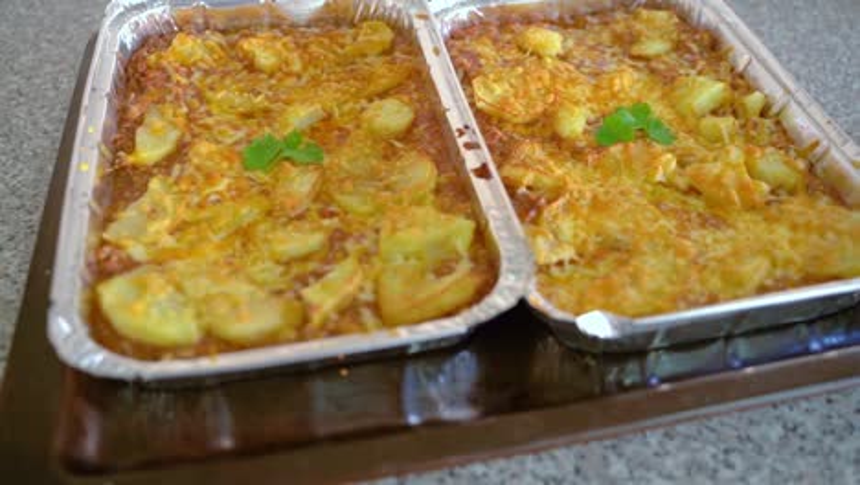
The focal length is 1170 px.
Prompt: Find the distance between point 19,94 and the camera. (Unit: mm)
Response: 714 millimeters

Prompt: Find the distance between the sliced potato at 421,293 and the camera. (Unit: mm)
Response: 537 millimeters

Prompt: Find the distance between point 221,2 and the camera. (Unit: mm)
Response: 726 millimeters

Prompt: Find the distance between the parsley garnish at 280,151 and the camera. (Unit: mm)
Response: 610 millimeters

